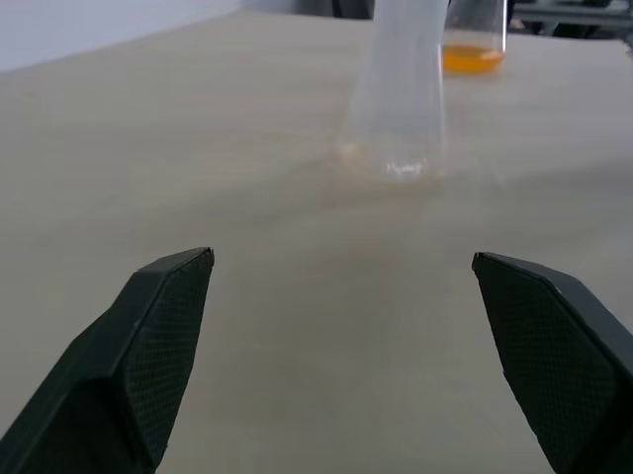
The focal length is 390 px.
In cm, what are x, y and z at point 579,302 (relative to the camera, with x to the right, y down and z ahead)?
(4.6, 1.1, 6.7)

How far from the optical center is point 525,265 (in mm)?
84

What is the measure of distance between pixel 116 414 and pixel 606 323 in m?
0.079

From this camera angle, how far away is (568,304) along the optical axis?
67mm

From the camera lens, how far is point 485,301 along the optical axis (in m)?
0.098

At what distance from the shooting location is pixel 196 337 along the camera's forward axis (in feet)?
0.295

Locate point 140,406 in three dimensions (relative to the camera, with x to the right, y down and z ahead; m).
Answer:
(-0.028, 0.027, 0.061)

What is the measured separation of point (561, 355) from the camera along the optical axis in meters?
0.067

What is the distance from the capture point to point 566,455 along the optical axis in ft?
0.214

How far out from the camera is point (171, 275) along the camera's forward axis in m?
0.075

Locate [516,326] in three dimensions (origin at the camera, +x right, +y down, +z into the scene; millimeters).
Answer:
(42, 19, 81)

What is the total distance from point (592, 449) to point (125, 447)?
7.4 cm

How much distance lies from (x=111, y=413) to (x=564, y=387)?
0.074 metres

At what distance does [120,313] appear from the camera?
0.064m

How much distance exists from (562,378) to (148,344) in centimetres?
7.0

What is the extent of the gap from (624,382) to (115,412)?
2.93 inches

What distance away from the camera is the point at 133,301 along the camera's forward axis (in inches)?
2.63
